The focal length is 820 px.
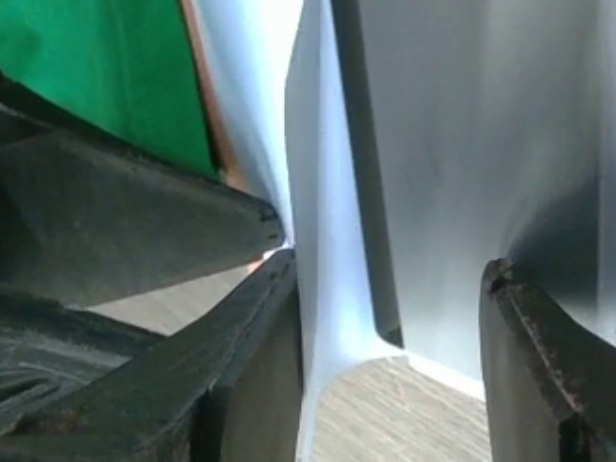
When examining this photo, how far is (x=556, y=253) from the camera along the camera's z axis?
145 millimetres

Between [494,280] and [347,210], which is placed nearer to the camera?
[494,280]

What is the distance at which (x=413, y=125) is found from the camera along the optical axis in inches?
6.32

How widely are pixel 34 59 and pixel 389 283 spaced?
5.74 inches

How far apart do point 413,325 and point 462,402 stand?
23 mm

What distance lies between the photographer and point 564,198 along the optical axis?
0.14 meters

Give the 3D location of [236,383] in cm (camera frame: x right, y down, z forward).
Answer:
(-0.7, 1.6, 8.9)

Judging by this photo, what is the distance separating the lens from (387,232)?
0.18 metres

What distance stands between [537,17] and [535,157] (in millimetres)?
25

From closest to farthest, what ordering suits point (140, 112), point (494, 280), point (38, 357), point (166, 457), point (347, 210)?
point (166, 457) < point (494, 280) < point (38, 357) < point (347, 210) < point (140, 112)

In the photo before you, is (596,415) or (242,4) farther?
(242,4)

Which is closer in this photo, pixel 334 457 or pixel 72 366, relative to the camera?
pixel 72 366

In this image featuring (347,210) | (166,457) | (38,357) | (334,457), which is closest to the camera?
(166,457)

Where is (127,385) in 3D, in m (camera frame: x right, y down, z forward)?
(-0.019, 0.016, 0.089)

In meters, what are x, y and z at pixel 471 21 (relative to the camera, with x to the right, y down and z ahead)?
(0.029, -0.037, 0.138)

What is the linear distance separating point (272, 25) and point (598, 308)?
0.306 feet

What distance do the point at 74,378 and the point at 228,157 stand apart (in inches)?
3.27

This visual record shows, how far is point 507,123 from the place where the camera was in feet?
0.46

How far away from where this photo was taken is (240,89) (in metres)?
0.20

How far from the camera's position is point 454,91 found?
0.15 m

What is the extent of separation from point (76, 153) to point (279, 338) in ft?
0.35

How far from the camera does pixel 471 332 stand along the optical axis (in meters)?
0.17

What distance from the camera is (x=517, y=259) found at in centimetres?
15.3
